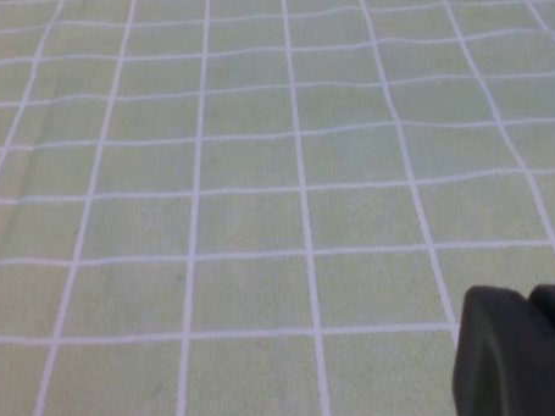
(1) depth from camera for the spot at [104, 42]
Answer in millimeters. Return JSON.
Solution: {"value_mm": 436}
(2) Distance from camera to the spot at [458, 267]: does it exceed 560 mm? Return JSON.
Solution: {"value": false}
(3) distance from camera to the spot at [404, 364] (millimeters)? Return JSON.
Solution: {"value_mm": 254}
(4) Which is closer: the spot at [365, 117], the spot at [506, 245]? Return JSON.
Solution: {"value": "spot at [506, 245]"}
